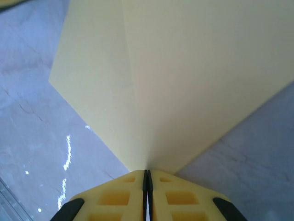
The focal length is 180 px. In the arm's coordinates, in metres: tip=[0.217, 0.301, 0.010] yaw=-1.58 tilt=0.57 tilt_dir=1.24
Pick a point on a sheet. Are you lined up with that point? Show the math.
Sheet: at (183, 78)
Spot straight below the gripper: (149, 177)
Error right in the image ~ 0.018 m
Error up in the image ~ 0.052 m
Image right, in the arm's axes = (cos(yaw), sin(yaw)) = (cos(-1.58), sin(-1.58)) = (-0.009, -1.000)
Image up, in the arm's axes = (-sin(yaw), cos(yaw)) = (1.000, -0.009)
Move = error right * image right + error up * image up = 0.018 * (-0.009, -1.000) + 0.052 * (1.000, -0.009) = (0.052, -0.018) m
New position = tip + move = (0.217, 0.301) + (0.052, -0.018) = (0.269, 0.283) m
Length of the move = sqrt(0.052**2 + (-0.018)**2) = 0.055 m
Lined up (within 0.02 m)? 0.055 >= 0.02, so no
